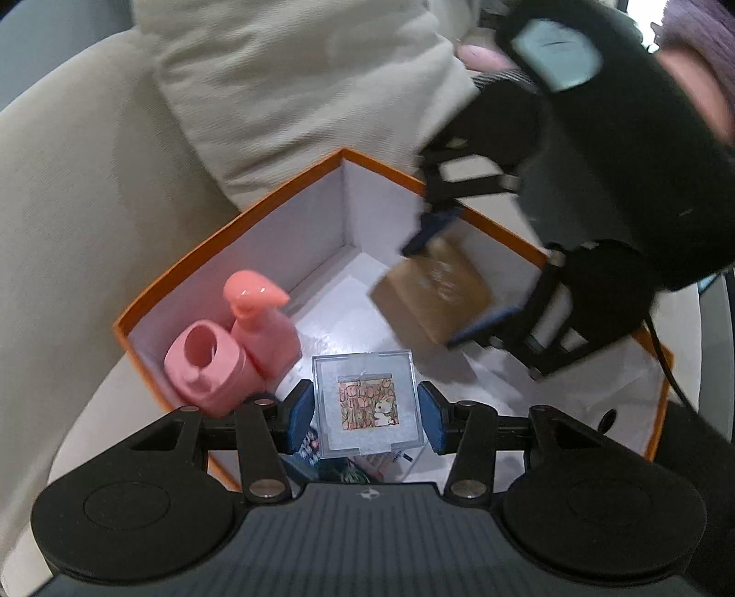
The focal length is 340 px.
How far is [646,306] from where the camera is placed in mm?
102

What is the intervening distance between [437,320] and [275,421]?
0.13m

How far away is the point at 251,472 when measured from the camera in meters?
0.07

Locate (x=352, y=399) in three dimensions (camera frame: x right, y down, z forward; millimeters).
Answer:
(-8, 34, 137)

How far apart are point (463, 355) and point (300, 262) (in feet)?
0.49

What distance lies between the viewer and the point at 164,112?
25.1 centimetres

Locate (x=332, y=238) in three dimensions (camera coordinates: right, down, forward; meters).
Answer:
(-0.035, -0.066, 0.300)

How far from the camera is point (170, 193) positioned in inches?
11.14

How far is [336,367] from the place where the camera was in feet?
0.47

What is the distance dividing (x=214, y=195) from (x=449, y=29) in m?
0.65

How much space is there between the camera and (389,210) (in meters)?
0.26

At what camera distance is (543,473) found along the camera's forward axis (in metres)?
0.06

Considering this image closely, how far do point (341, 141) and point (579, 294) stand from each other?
25.1cm

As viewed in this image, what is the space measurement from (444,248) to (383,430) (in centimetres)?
13.0

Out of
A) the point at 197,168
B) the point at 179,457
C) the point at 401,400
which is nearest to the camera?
the point at 179,457

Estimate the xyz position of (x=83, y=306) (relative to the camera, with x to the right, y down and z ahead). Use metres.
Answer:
(-0.263, -0.007, 0.239)

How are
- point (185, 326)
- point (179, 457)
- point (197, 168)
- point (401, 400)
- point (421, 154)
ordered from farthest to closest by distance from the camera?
point (197, 168)
point (185, 326)
point (421, 154)
point (401, 400)
point (179, 457)

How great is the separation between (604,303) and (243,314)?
182 mm

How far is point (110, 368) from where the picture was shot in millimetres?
270

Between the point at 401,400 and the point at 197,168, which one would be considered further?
the point at 197,168

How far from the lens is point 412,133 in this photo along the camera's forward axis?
33.8cm

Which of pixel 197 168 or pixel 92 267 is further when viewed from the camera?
pixel 197 168

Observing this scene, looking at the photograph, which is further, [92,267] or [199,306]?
[92,267]
